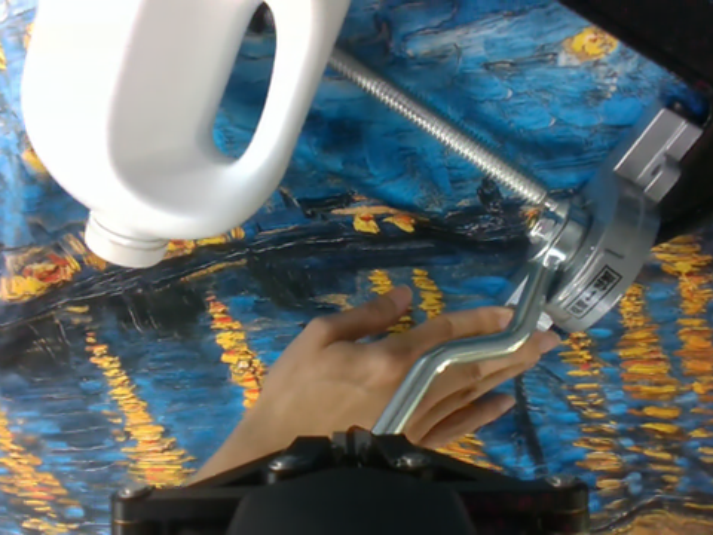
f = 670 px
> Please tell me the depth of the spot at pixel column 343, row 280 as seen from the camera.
0.43 m.
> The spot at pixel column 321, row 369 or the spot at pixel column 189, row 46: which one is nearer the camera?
The spot at pixel column 189, row 46.
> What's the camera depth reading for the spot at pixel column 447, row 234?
0.40 m.
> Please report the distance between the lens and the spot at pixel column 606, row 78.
0.34 m.
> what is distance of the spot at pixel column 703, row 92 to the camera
0.32 m.
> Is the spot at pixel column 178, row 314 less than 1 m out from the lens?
Yes.
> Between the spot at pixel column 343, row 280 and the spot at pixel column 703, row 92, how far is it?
0.23 m.
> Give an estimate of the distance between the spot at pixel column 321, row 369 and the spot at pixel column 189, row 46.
0.18 m.
